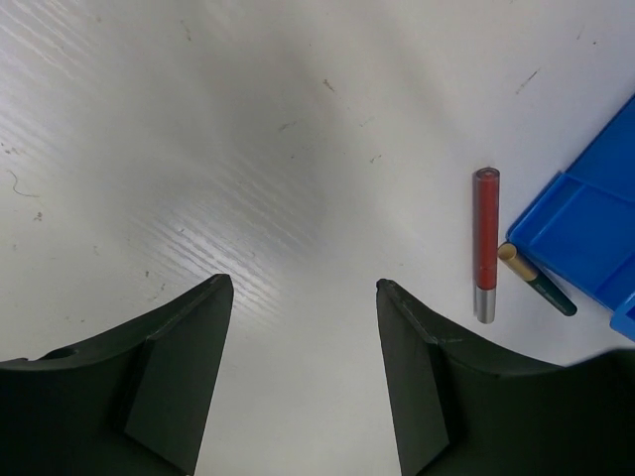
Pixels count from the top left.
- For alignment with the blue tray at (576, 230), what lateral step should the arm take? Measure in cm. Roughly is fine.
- That's 16 cm to the right.
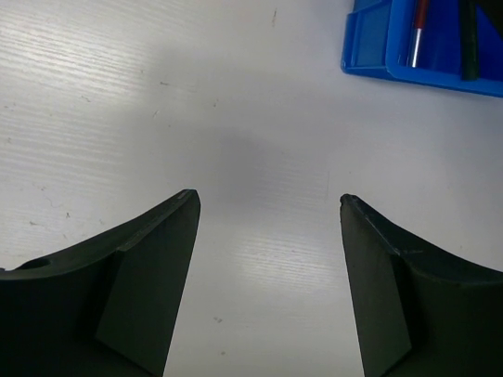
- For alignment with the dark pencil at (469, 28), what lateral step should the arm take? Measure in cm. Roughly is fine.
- That's 15 cm to the right.
